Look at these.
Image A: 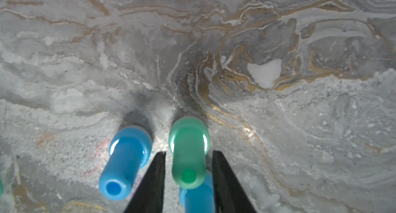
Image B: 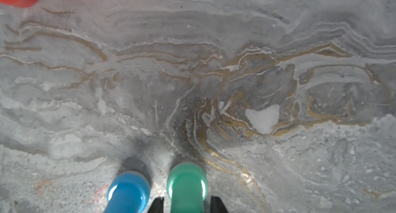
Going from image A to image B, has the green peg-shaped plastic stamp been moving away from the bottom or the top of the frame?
The top.

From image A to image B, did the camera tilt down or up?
Up.

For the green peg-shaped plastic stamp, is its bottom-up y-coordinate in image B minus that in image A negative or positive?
Negative.

